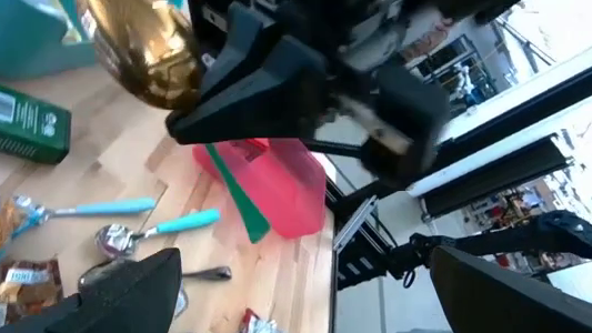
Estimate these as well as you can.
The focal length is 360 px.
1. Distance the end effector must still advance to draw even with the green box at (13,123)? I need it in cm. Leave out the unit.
23
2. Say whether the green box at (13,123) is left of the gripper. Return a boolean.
true
